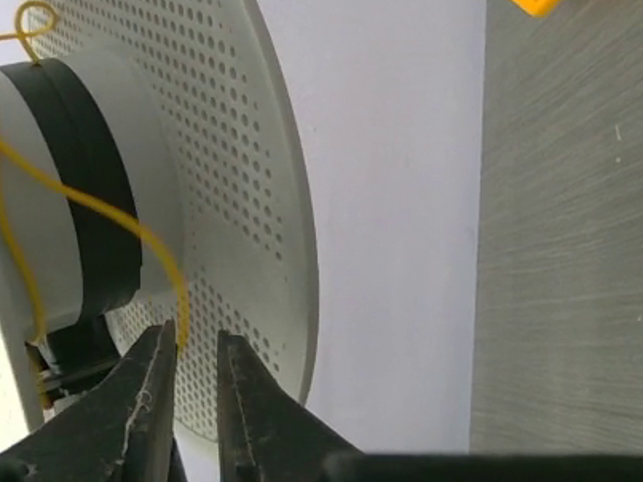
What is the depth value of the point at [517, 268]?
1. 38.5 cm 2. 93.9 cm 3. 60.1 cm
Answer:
3.
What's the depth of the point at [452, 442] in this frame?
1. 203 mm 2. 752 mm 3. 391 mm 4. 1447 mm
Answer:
2.
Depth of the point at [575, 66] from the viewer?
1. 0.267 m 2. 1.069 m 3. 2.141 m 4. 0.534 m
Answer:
4.
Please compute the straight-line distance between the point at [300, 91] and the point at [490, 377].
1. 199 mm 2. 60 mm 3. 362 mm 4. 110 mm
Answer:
3.
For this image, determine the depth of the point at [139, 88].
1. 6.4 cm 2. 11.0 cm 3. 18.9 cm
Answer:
3.
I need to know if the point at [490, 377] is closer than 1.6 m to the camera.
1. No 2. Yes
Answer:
2.
